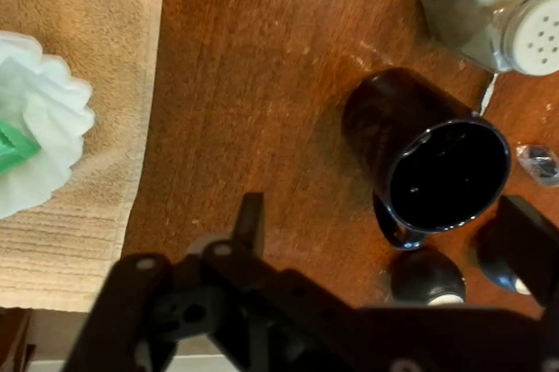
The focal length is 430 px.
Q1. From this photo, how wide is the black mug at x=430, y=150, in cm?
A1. 7.4

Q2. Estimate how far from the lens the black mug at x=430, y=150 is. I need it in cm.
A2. 31.5

